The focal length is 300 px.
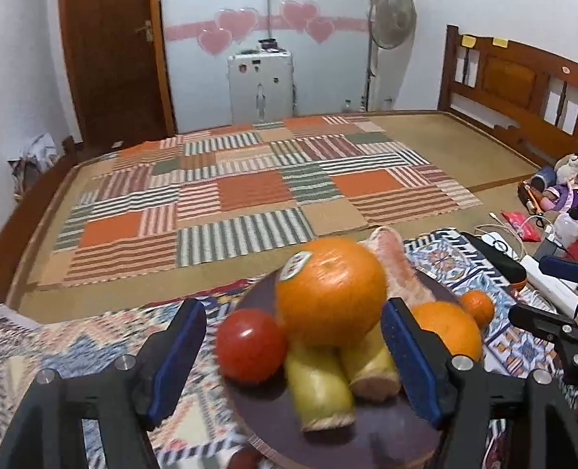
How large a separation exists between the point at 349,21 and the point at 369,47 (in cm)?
26.6

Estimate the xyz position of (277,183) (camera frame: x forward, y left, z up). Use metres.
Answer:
(0.799, 0.032, 0.136)

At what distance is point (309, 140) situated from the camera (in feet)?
3.394

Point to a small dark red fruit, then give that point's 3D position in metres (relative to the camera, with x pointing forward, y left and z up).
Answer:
(243, 466), at (0.141, 0.028, -0.142)

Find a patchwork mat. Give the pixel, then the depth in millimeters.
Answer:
(246, 197), 749 millimeters

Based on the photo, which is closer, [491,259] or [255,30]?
[491,259]

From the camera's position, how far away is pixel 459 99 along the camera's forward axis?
132.4 centimetres

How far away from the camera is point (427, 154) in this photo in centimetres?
95.6

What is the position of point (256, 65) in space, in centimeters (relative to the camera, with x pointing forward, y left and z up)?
(144.9, 18.3, 92.1)

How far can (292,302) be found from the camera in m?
0.160

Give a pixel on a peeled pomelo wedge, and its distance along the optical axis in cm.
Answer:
(397, 261), 24.3 cm

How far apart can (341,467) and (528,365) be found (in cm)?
18.5

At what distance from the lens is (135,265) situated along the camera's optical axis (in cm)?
56.7

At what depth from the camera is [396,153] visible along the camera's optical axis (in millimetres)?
951

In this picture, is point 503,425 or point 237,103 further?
point 237,103

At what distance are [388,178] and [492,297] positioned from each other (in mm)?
620

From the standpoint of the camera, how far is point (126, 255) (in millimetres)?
590

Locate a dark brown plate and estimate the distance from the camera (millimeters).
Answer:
[372,442], 150 millimeters

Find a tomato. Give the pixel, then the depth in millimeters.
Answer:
[251, 345], 172 millimeters

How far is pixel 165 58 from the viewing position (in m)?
1.556

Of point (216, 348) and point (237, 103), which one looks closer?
point (216, 348)

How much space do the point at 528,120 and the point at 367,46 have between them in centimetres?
135.7
